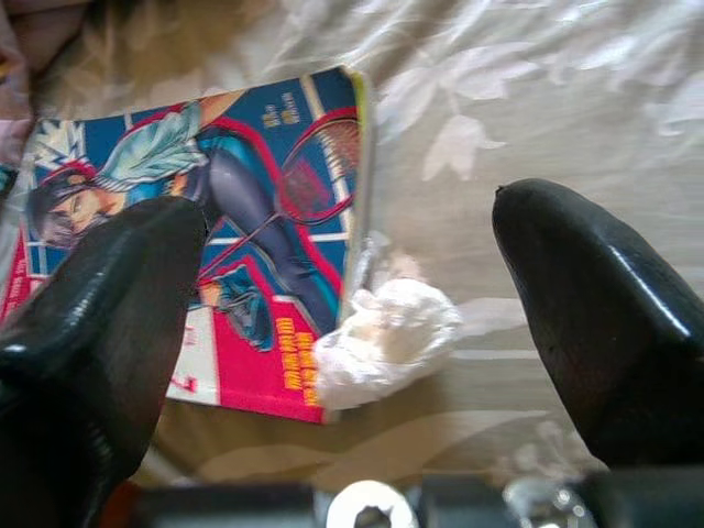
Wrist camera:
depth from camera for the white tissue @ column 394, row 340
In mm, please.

Its depth is about 148 mm.

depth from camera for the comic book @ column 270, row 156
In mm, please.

Its depth is about 205 mm.

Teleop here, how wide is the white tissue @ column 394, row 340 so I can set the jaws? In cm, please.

Somewhere near 5.1 cm.

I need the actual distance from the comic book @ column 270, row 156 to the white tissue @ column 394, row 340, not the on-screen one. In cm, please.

I'd say 10.8 cm.

